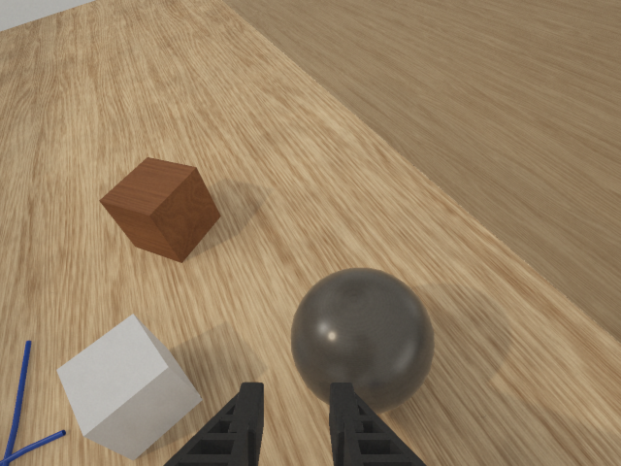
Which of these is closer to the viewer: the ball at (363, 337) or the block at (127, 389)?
the ball
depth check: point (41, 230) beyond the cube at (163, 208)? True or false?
true
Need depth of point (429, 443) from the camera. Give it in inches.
7 inches
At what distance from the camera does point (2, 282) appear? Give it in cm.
31 centimeters
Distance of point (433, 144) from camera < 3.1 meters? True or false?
true
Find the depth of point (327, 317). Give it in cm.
16 centimeters
